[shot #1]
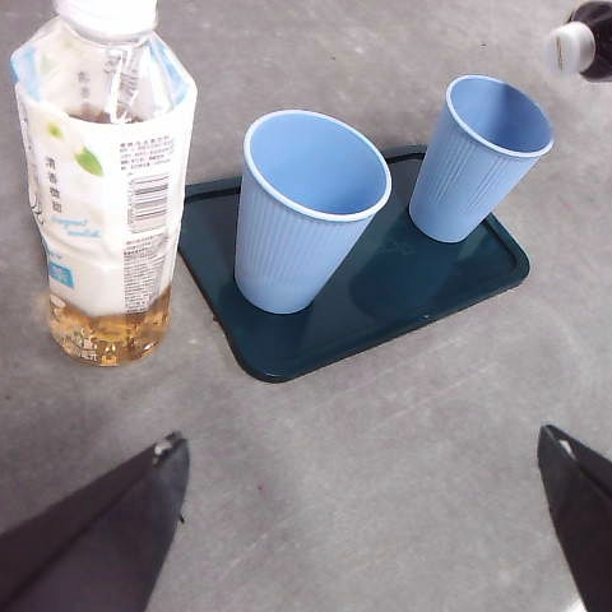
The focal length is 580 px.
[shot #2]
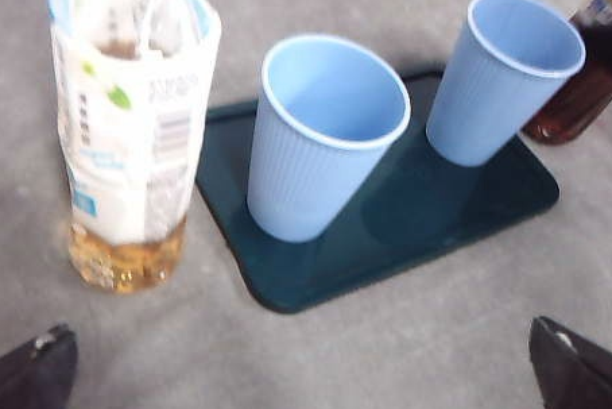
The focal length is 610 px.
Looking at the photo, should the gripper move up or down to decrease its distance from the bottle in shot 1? Up
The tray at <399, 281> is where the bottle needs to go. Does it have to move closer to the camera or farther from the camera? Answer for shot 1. Farther
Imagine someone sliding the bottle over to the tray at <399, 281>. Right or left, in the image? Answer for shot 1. Right
